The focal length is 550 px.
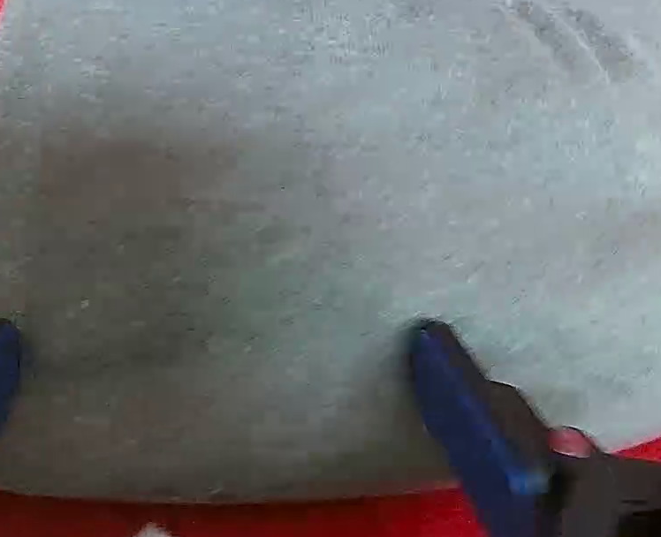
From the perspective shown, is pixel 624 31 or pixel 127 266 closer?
pixel 127 266

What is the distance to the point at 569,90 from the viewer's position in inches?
6.83

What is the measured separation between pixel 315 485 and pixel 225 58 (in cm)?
11.1

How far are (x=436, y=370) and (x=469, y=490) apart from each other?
0.083ft

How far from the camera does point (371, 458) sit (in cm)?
11.2

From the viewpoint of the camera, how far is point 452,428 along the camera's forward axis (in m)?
0.097

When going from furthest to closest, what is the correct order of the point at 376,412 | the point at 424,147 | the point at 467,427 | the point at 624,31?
the point at 624,31, the point at 424,147, the point at 376,412, the point at 467,427

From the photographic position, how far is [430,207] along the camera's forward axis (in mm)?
133

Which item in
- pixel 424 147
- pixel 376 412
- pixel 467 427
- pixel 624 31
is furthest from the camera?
pixel 624 31

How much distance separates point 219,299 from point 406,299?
4.1 centimetres

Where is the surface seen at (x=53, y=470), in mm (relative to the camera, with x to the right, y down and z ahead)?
(-54, 44, 97)

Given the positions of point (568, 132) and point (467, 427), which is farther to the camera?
point (568, 132)

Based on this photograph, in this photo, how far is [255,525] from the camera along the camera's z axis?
0.364 feet

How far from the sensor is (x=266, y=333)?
11.2cm

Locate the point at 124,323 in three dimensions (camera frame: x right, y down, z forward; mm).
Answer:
(-42, 12, 106)

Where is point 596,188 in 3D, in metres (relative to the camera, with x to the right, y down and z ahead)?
(0.084, -0.021, 0.155)

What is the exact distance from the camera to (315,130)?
0.445ft

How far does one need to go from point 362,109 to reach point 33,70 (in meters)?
0.090

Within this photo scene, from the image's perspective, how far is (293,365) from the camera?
0.112 m

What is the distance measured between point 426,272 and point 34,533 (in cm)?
10.5

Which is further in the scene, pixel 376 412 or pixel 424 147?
pixel 424 147

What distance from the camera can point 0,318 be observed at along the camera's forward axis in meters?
0.099

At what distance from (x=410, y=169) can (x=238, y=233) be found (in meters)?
0.049
